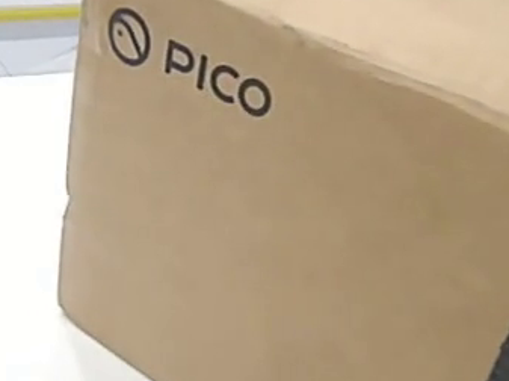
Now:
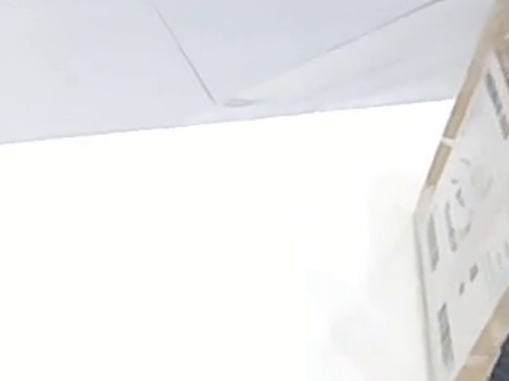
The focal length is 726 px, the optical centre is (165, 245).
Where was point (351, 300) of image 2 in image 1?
hidden
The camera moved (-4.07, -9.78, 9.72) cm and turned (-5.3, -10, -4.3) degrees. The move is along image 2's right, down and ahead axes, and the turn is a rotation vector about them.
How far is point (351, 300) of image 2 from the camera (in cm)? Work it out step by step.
Match in image 1: hidden, so can't triangulate
Depth by eye ≈ 31.7 cm
